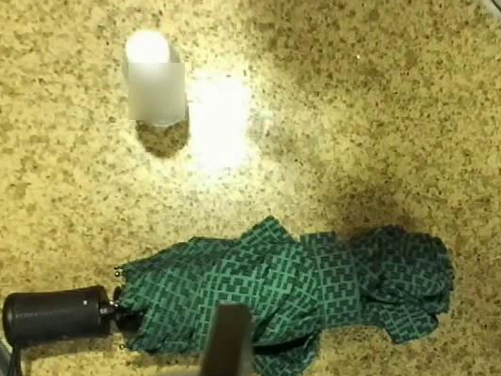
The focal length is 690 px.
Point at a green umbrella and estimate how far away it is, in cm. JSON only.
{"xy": [314, 284], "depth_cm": 41.3}
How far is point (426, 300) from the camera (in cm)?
43.3
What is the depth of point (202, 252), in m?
0.426
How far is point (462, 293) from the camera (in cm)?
48.4
